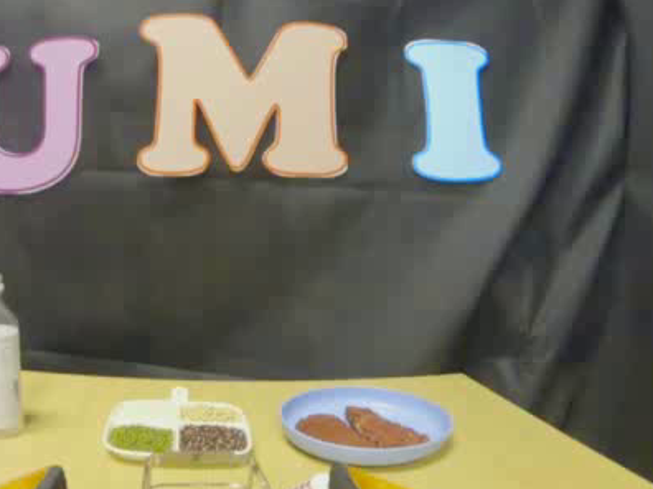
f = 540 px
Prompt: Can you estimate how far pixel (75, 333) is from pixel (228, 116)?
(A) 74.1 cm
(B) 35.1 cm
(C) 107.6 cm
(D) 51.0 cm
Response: D

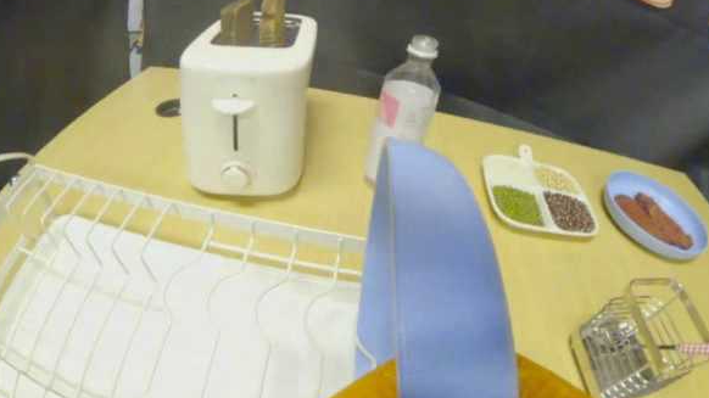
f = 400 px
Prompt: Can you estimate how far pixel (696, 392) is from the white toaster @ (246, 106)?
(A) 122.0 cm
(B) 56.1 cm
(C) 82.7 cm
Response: B

